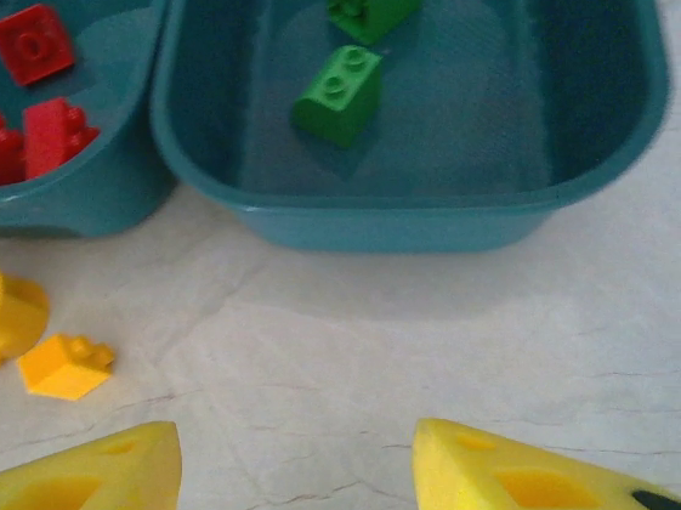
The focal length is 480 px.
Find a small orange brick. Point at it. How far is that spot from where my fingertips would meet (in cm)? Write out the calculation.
Where the fingertips would meet: at (294, 445), depth: about 9.3 cm
Small orange brick: at (66, 363), depth: about 17.7 cm
Ahead = object depth - fingertip depth = 17.7 - 9.3 = 8.4 cm
Right of the fingertips: about -8.4 cm
Down from the fingertips: about 0.2 cm
Straight-line distance = sqrt(ahead^2 + right^2 + down^2) = sqrt(8.4^2 + (-8.4)^2 + 0.2^2) = 11.9 cm
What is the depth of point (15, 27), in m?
0.256
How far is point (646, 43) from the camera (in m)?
0.144
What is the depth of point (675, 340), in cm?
17.3
